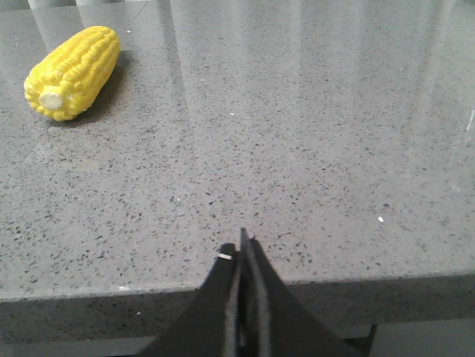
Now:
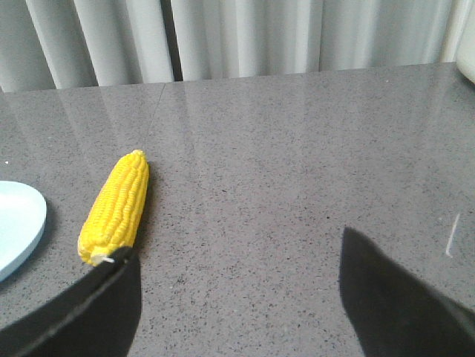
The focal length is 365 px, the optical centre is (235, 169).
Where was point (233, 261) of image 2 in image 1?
[214, 115]
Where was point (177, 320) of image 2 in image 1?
[142, 160]
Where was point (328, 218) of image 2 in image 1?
[327, 80]
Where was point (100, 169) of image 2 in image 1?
hidden
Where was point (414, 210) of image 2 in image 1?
[427, 71]
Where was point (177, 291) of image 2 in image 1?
[145, 138]
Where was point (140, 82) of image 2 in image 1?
[122, 1]
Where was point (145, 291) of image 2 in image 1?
[106, 139]
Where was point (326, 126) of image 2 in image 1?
[324, 20]
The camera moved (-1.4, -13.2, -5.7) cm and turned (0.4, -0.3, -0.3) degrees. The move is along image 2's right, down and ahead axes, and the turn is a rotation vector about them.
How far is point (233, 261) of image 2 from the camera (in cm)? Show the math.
Match in image 1: (214, 115)
Lens distortion: small
Corrected for the turn = (214, 115) rotated by (-0.4, 0.3, 0.3) degrees = (216, 118)
Disparity in y = 118 - 261 = -143 px
Pixels from centre = 118 - 169 = -51 px
Depth = (focal length * move down - pixels from centre * move ahead) / disparity = (365 * (-13.2) - (-51) * (-5.7)) / (-143) = (-4818 - 290.7) / (-143) = -5108.7 / (-143) = 35.7 cm
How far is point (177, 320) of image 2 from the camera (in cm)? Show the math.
Match in image 1: (142, 160)
Lens distortion: small
Corrected for the turn = (142, 160) rotated by (-0.4, 0.3, 0.3) degrees = (144, 162)
Disparity in y = 162 - 320 = -158 px
Pixels from centre = 162 - 169 = -7 px
Depth = (focal length * move down - pixels from centre * move ahead) / disparity = (365 * (-13.2) - (-7) * (-5.7)) / (-158) = (-4818 - 39.9) / (-158) = -4857.9 / (-158) = 30.7 cm
